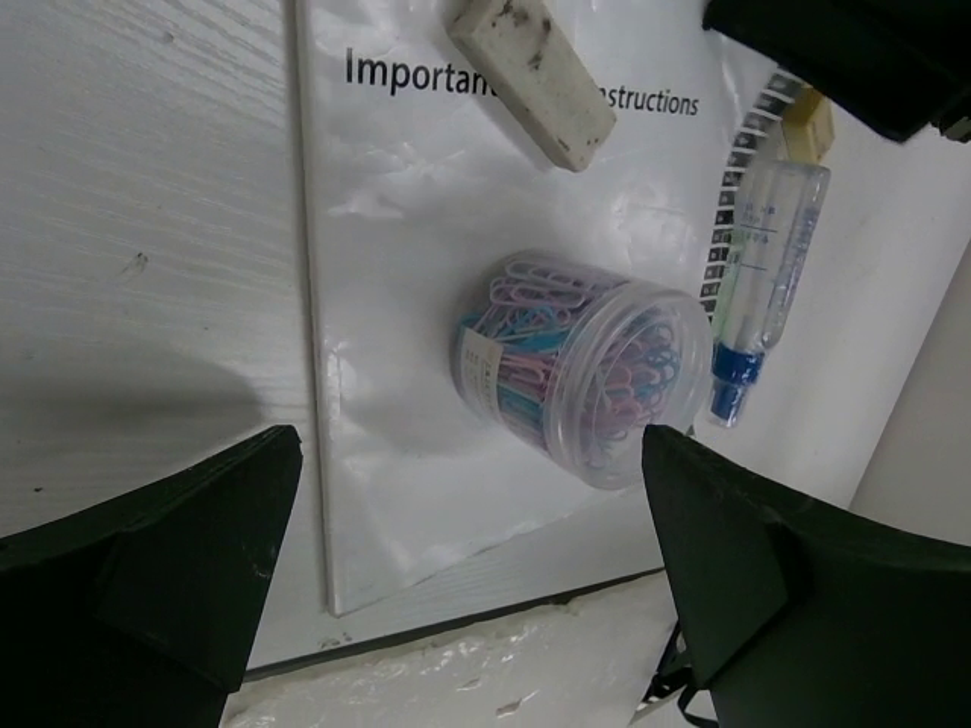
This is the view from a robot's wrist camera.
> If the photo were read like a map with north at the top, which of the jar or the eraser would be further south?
the jar
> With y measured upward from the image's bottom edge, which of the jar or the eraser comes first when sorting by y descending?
the eraser
